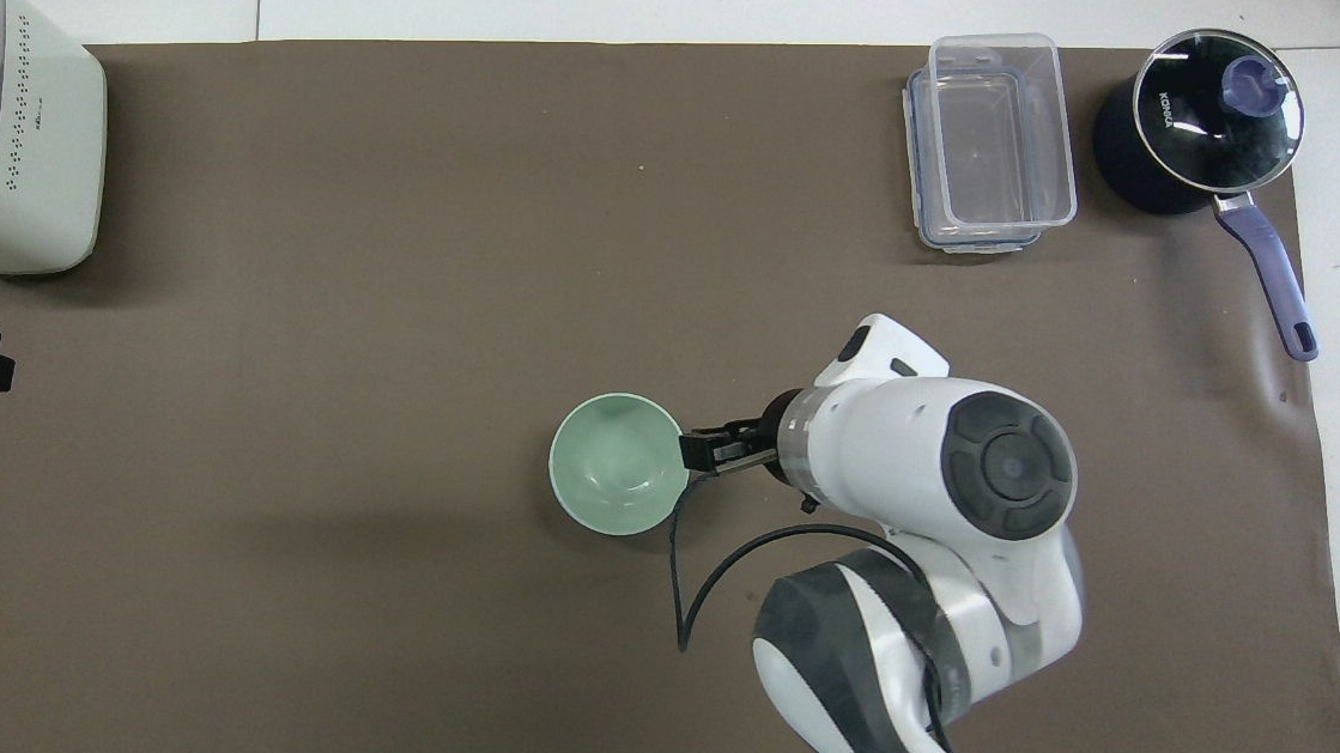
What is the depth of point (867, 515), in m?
0.436
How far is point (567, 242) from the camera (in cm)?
88.0
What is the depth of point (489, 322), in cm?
86.9
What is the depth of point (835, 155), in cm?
88.9
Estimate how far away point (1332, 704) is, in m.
0.816
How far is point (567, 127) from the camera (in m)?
0.890
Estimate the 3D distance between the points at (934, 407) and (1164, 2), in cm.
81.7
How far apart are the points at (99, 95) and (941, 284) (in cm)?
91.4
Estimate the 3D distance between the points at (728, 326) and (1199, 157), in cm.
53.0
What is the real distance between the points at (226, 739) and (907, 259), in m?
0.853
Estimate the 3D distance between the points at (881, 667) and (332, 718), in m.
0.605
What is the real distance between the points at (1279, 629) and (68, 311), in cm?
129.4
